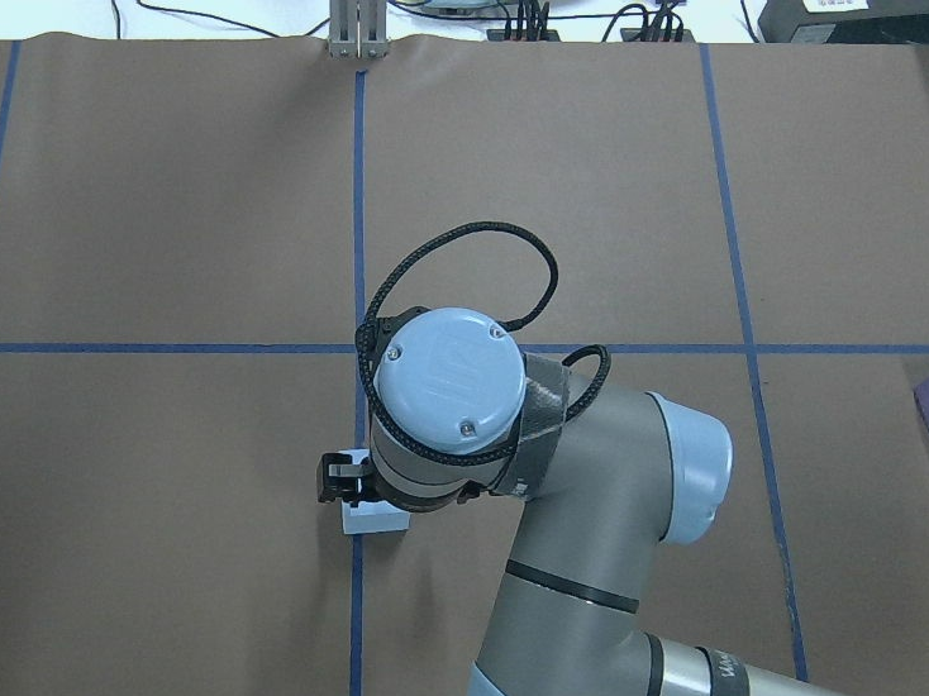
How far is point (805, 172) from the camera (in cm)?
98.4
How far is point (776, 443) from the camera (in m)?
0.864
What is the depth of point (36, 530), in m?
0.828
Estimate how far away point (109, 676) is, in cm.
78.7
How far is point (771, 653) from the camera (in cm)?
79.5
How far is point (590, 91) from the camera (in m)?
1.025
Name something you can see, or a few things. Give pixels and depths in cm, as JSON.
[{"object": "aluminium frame post", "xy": [357, 28], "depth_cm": 99.1}]
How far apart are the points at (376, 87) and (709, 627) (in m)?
0.687
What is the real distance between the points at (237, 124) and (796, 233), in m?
0.625
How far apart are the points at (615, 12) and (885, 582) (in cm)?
80.9
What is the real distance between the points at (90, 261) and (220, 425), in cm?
24.0
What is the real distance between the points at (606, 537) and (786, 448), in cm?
49.0
